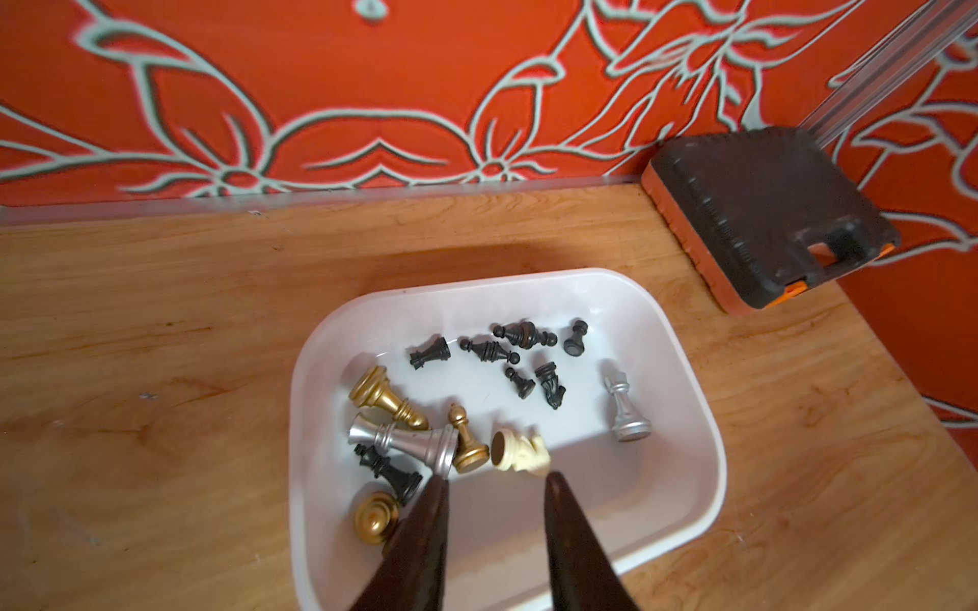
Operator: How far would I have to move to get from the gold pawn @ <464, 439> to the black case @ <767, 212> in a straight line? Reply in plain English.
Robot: My estimate is 375mm.
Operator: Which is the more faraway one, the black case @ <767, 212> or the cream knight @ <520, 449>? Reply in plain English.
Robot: The black case, it's more distant.
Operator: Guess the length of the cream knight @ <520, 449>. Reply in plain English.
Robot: It measures roughly 43mm.
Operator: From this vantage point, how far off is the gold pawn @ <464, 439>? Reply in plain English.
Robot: The depth is 224mm.
